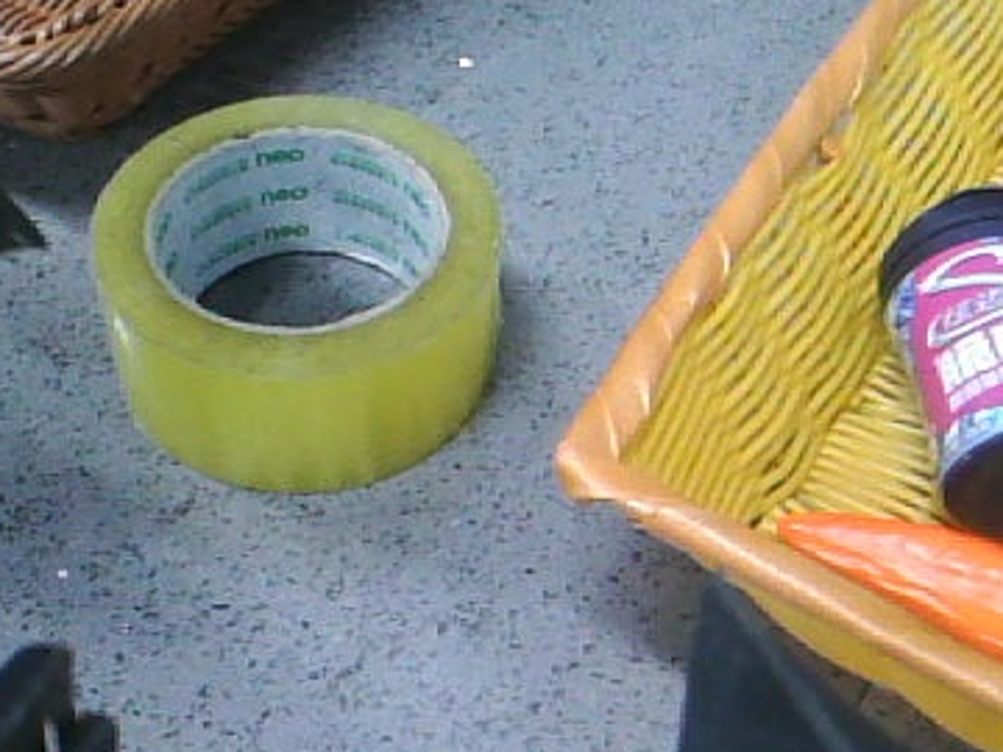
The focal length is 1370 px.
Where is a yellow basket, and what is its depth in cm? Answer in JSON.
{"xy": [756, 402], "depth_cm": 34.0}
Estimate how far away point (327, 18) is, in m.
0.511
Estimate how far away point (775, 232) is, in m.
0.352
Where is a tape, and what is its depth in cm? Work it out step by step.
Pixel: (349, 402)
Edge pixels: (101, 293), (497, 293)
Span in the image = 497 - 101 = 396 px
Physical span: about 10.2 cm
Depth = focal length * physical span / span in the image = 1370 * 10.2 / 396 = 35.3 cm
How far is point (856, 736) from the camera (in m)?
0.091
